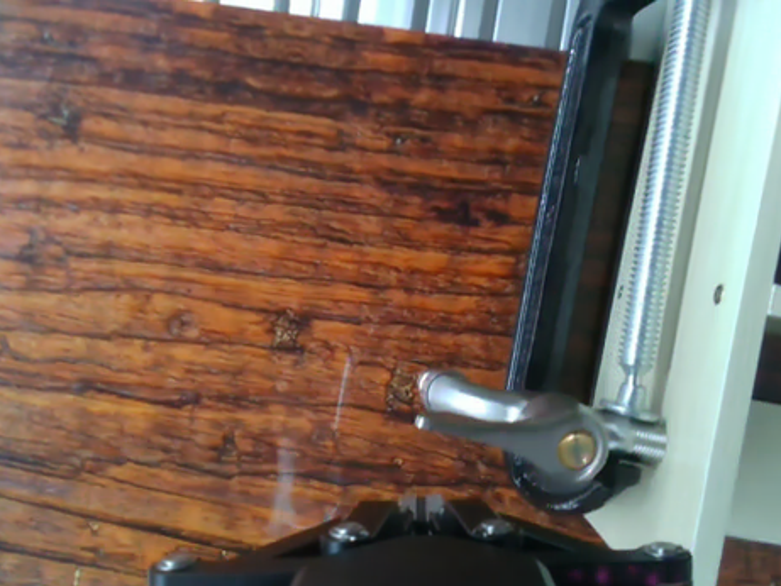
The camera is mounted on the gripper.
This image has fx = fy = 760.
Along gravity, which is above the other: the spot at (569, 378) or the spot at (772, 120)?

the spot at (772, 120)

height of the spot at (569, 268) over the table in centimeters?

approx. 3.6 cm

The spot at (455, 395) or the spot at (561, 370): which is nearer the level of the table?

the spot at (561, 370)

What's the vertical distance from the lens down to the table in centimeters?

approx. 45.3 cm

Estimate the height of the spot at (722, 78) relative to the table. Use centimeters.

approx. 11.8 cm

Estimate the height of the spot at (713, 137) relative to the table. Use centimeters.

approx. 11.9 cm

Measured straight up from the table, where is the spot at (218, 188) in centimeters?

approx. 0.0 cm

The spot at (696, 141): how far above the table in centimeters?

approx. 11.6 cm

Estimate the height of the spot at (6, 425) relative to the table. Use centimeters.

approx. 0.0 cm

